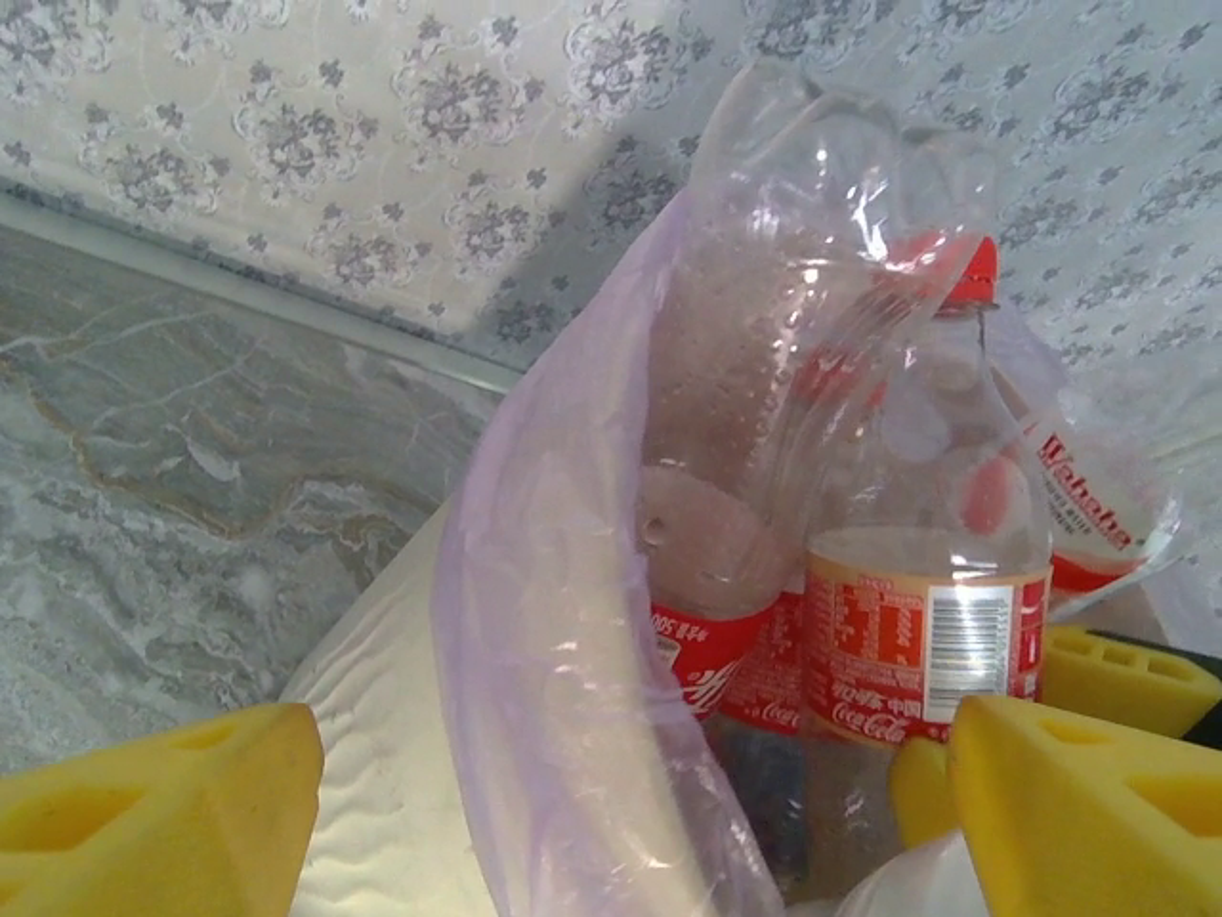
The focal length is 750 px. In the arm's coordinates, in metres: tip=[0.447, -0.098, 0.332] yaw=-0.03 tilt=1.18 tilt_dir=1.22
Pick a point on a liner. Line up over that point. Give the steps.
Liner: at (554, 650)
Spot straight below the gripper: (519, 781)
Gap right in the picture ≈ -0.001 m
Gap up in the picture ≈ 0.016 m
Picture right, in the arm's axes = (cos(yaw), sin(yaw)) = (cos(-0.03), sin(-0.03)) = (1.000, -0.030)
Picture up, in the arm's axes = (-sin(yaw), cos(yaw)) = (0.030, 1.000)
Move = gap right · picture right + gap up · picture up = -0.001 · (1.000, -0.030) + 0.016 · (0.030, 1.000) = (-0.001, 0.016) m
Goal = tip + move = (0.447, -0.098) + (-0.001, 0.016) = (0.446, -0.082) m
Length of the move = √((-0.001)² + 0.016²) = 0.016 m
Lined up before moving (within 0.02 m)? 0.016 < 0.02, so yes
